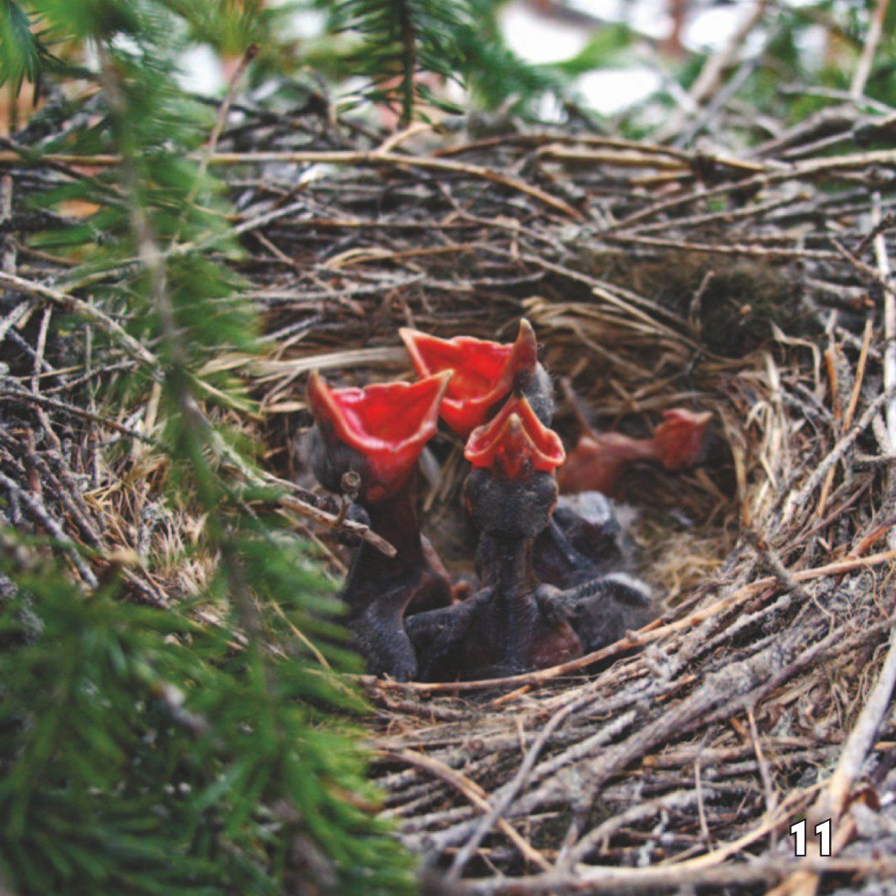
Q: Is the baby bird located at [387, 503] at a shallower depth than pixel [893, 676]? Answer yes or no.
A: no
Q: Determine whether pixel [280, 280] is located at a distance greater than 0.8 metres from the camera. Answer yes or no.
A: no
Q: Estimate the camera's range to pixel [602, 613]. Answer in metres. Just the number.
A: 0.277
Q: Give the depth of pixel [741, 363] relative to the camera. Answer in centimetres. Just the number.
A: 32.5
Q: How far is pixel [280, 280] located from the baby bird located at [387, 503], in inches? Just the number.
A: 3.0
